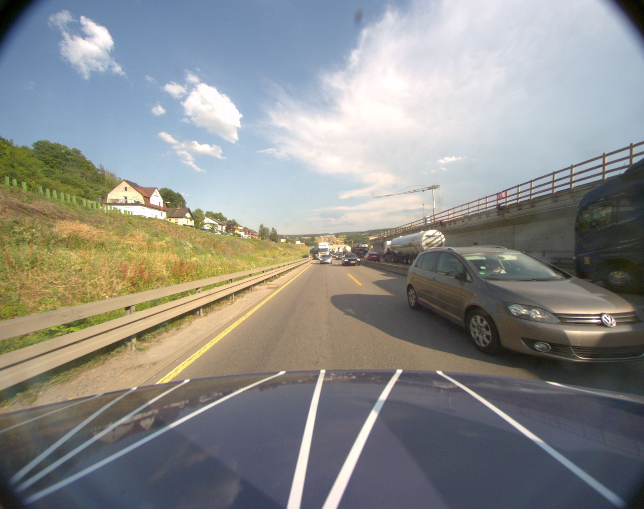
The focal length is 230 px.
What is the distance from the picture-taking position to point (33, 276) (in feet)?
16.4

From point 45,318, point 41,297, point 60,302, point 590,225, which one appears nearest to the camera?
point 45,318

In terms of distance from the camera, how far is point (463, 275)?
5.40 meters

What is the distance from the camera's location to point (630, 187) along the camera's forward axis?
6.46 meters

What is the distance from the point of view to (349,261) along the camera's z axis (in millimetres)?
26681

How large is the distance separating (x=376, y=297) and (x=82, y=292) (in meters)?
8.41

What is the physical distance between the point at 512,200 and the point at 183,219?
286ft

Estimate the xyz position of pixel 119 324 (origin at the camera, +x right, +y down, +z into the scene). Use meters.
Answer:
(-3.20, 1.06, 3.56)

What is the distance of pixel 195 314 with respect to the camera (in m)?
4.91

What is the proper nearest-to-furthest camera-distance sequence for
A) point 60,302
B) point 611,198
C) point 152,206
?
point 60,302 < point 611,198 < point 152,206

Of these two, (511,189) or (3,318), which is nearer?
(3,318)

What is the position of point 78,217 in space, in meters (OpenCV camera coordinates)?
(-15.07, -2.42, 13.94)

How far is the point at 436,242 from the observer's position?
20.4m

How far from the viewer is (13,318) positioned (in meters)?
4.57

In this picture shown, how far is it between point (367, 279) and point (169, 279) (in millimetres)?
10009

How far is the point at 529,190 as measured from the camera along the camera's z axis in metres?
16.8

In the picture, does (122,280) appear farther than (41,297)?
Yes

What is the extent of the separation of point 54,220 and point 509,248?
3172 centimetres

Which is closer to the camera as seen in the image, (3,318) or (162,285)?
(3,318)

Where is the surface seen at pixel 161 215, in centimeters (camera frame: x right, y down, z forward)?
(-4608, -1184, 6430)

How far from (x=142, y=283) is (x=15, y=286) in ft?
10.0

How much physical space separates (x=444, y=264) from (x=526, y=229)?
19.2m

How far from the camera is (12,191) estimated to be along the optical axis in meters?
11.9
